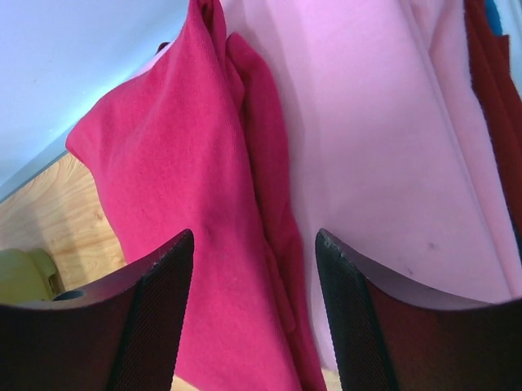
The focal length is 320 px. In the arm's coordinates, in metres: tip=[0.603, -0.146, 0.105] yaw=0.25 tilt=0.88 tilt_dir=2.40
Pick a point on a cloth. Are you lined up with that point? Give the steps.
Cloth: at (182, 147)
Going straight down, the gripper lands at: (255, 237)
Offset right in the image ≈ -0.043 m
Offset up in the image ≈ 0.042 m
Image right, in the arm's axes = (cos(yaw), sin(yaw)) = (cos(0.25), sin(0.25)) = (0.969, 0.247)
Image up, in the arm's axes = (-sin(yaw), cos(yaw)) = (-0.247, 0.969)
Move = offset right × image right + offset up × image up = -0.043 × (0.969, 0.247) + 0.042 × (-0.247, 0.969) = (-0.052, 0.030) m
Target = tip + move = (0.603, -0.146) + (-0.052, 0.030) = (0.551, -0.116) m
Distance to move = √((-0.052)² + 0.030²) = 0.060 m
Lined up (within 0.02 m)? 0.060 ≥ 0.02, so no
